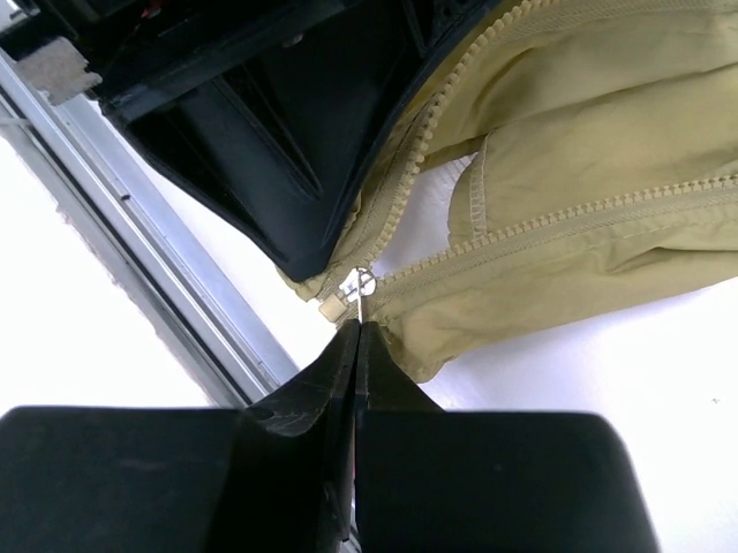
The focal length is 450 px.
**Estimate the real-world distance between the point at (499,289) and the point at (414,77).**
8.7 centimeters.

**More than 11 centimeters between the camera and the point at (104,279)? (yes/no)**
Yes.

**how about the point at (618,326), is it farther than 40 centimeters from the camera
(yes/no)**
No.

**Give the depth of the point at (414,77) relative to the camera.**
10.4 centimeters.

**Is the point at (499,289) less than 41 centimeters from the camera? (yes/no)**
Yes.

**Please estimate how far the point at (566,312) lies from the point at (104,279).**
20.9 centimeters.

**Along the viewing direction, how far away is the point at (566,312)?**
16.9 centimeters.

